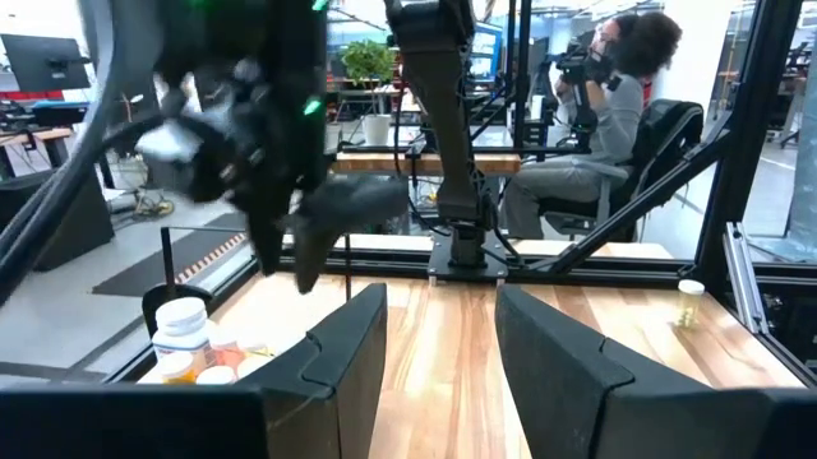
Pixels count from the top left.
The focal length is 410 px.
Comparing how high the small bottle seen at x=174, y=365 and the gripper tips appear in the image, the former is lower.
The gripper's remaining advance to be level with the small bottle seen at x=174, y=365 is 184 mm.
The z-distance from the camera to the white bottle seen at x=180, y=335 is 361 mm.
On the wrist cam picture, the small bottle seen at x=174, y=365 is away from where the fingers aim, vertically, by 164 mm down.
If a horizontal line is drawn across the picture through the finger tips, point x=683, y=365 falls below it.
